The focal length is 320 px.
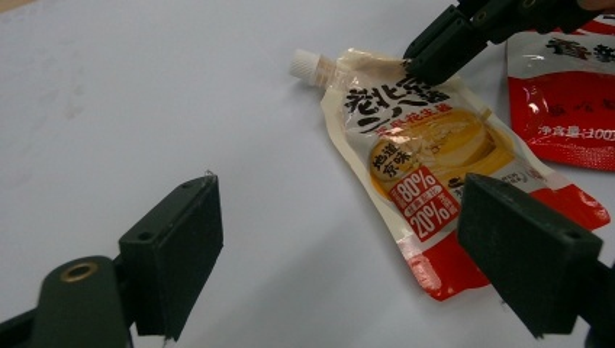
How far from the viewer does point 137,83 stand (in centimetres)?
22.8

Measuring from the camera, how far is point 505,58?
0.22 m

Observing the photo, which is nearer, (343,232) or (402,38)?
(343,232)

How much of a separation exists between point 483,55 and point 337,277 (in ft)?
0.62

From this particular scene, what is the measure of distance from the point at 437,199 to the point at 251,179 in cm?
9.7

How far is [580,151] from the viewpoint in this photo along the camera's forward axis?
16.1 cm

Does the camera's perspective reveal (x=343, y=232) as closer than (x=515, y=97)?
Yes

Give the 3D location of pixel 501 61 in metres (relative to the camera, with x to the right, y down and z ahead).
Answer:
(0.133, -0.078, 0.215)

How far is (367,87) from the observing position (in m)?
0.20

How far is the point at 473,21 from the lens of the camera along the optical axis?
160 millimetres

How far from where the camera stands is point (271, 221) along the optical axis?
6.39 inches

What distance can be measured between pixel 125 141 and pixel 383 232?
0.17m

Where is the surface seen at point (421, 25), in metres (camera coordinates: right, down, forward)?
(0.089, -0.116, 0.245)

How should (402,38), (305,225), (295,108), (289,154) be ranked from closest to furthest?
(305,225) < (289,154) < (295,108) < (402,38)

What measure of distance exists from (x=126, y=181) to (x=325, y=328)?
5.37 inches

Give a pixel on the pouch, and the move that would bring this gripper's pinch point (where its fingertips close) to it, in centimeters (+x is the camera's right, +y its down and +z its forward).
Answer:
[414, 152], offset (4.4, -1.8, 4.5)

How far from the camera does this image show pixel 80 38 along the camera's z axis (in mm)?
265

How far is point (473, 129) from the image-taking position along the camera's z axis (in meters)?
0.16
